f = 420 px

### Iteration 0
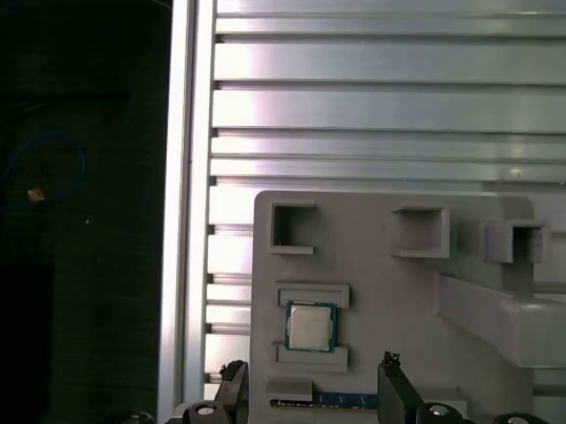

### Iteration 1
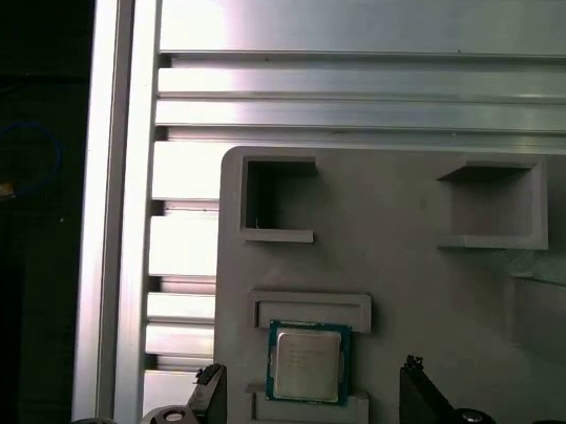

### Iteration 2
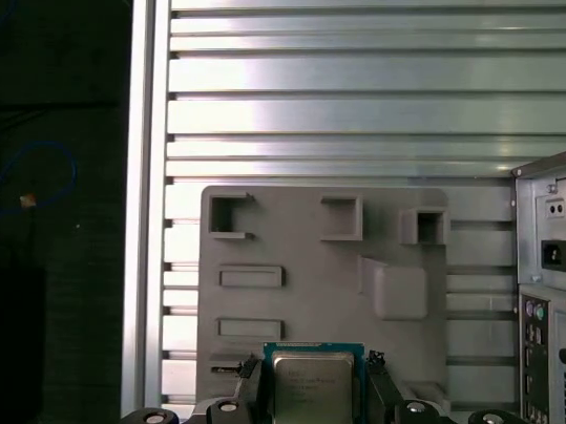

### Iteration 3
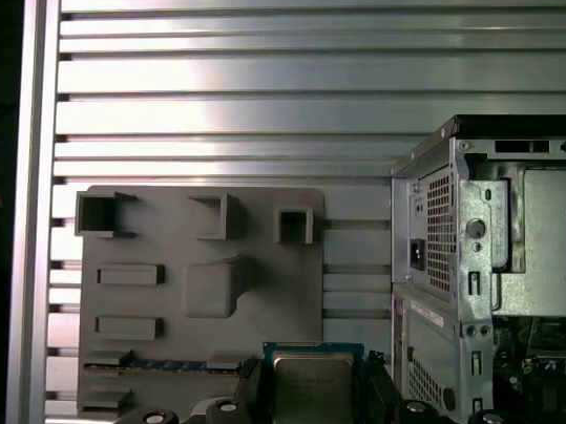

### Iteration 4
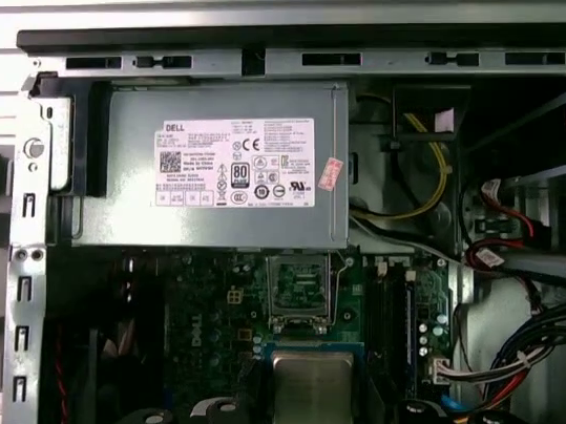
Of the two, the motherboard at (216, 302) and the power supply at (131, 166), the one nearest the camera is the power supply.
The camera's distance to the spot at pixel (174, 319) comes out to 13.4 inches.
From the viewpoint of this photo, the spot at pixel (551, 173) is 8.6 inches away.
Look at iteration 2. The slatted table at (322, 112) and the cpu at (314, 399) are 11.1 inches apart.
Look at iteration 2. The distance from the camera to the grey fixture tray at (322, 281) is 14.5 inches.
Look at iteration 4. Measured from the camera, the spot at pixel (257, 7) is 7.5 inches away.
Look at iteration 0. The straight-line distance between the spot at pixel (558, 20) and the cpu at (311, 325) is 12.5 inches.
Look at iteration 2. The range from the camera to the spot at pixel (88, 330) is 49.3 inches.
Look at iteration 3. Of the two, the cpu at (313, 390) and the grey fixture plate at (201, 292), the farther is the grey fixture plate.
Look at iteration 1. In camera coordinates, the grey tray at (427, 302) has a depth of 7.9 inches.
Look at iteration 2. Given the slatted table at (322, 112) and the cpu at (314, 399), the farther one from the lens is the slatted table.
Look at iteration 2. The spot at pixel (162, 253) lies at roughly 15.2 inches from the camera.
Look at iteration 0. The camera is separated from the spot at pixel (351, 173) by 13.4 inches.
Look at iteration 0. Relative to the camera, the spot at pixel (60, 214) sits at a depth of 49.6 inches.
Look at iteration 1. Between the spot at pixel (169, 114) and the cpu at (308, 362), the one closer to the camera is the cpu at (308, 362).
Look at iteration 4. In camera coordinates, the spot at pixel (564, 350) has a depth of 13.2 inches.
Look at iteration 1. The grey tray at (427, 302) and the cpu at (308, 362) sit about 2.6 inches from each other.
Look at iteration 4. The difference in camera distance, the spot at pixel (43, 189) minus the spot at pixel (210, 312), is -5.7 inches.
